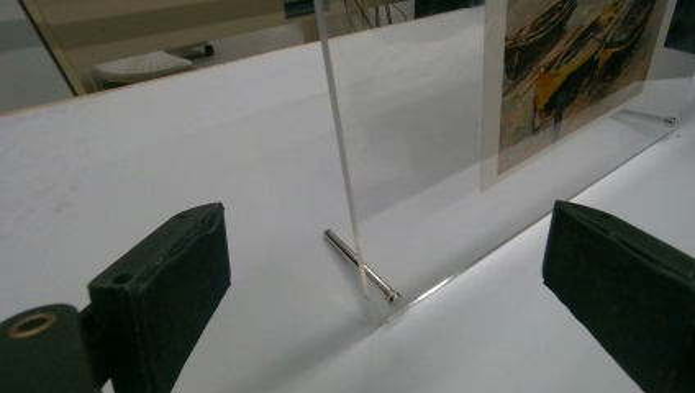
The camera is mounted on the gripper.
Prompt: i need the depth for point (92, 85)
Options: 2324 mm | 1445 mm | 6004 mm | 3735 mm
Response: 1445 mm

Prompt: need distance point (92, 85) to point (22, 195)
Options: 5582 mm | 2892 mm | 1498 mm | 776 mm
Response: 1498 mm

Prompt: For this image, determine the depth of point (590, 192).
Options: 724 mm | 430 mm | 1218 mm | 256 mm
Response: 256 mm

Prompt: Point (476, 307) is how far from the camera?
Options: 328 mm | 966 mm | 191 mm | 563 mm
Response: 191 mm

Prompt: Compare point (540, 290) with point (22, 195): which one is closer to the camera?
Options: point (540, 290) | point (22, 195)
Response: point (540, 290)

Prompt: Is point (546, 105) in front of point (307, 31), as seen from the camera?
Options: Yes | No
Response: Yes

